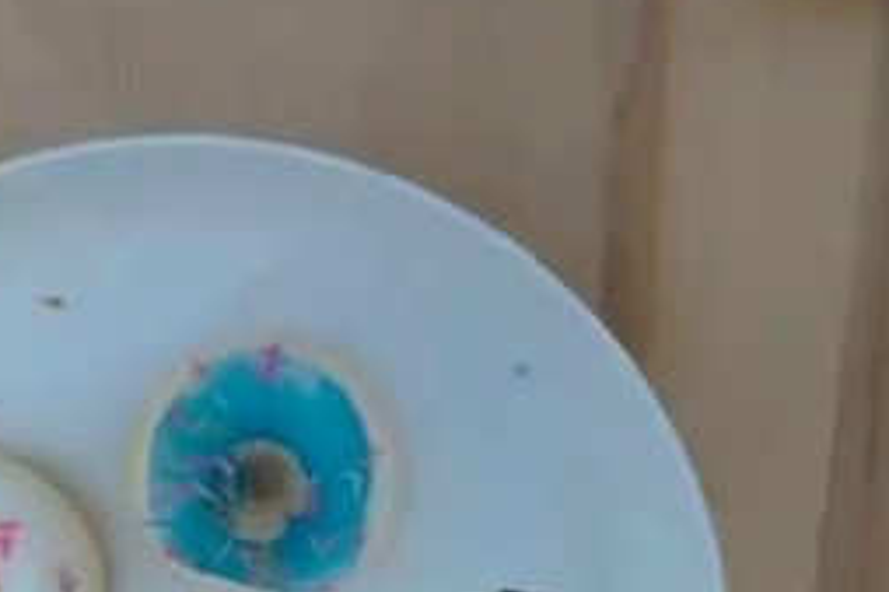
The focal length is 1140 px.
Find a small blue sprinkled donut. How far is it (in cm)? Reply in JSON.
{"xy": [264, 453], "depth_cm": 20.6}
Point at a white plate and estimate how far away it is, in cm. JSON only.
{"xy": [201, 239], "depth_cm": 21.1}
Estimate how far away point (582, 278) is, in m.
0.216
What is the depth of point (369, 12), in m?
0.207
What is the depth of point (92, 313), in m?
0.216
